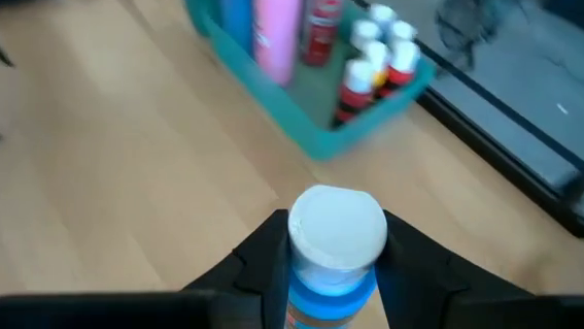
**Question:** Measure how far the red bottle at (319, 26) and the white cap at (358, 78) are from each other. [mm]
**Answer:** 128

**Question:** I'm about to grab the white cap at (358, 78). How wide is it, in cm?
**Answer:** 2.8

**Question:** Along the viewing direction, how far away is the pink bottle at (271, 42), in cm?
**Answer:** 38.6

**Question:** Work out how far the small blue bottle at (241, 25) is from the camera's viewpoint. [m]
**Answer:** 0.410

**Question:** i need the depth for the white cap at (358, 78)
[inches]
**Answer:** 13.3

